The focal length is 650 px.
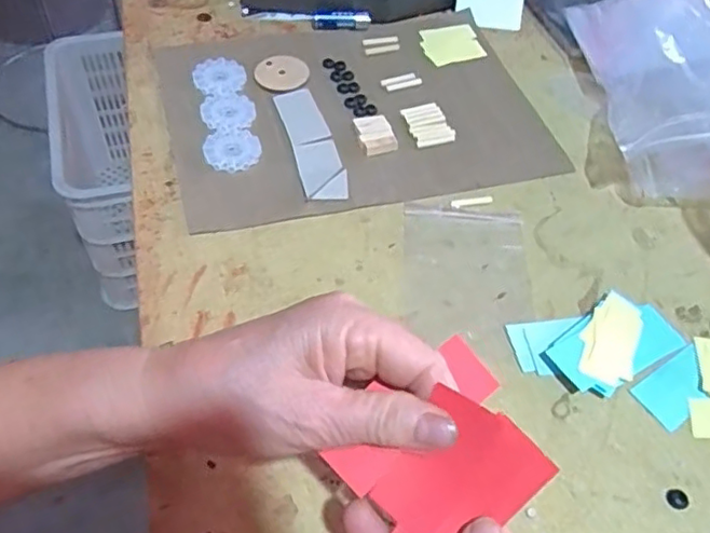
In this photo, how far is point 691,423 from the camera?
14.21 inches

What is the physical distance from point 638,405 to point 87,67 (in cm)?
114.4

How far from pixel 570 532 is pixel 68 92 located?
1.12 meters

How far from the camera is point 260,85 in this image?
508 mm

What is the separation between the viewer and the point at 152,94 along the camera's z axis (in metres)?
0.50

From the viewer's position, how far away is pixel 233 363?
0.25 m

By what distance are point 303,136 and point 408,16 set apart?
194 mm

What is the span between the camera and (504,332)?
38.7 centimetres

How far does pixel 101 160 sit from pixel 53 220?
306 mm

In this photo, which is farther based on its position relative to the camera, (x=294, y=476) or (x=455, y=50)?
(x=455, y=50)

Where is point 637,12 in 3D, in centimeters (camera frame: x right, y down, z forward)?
(23.5, -21.2, 54.3)

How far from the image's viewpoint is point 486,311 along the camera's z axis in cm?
39.7

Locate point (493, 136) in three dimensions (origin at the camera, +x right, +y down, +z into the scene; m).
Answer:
(0.105, -0.099, 0.494)

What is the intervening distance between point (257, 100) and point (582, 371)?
303 mm

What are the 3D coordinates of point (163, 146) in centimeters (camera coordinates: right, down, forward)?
(-13.5, -8.5, 46.0)

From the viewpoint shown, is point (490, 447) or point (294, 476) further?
point (294, 476)

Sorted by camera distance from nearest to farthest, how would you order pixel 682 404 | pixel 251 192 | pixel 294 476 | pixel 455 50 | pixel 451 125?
pixel 294 476
pixel 682 404
pixel 251 192
pixel 451 125
pixel 455 50

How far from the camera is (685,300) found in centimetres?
41.6

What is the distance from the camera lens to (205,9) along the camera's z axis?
57.4 cm

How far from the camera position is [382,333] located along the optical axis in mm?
256

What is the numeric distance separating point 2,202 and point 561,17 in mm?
1218

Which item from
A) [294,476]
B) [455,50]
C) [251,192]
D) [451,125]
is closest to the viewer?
[294,476]

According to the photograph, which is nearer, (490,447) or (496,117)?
(490,447)
